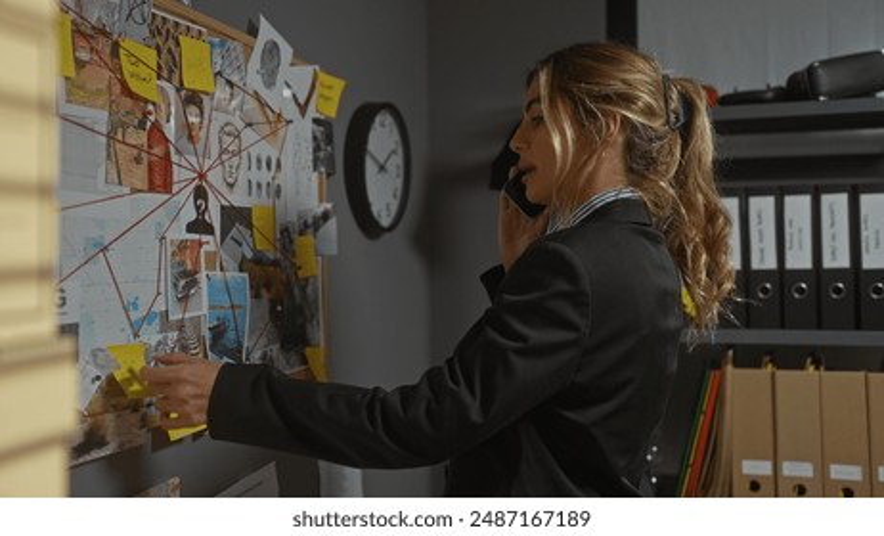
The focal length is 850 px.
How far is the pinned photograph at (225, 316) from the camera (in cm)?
114.6
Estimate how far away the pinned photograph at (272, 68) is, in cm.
126.9
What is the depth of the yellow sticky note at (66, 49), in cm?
86.4
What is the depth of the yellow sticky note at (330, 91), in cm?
148.2
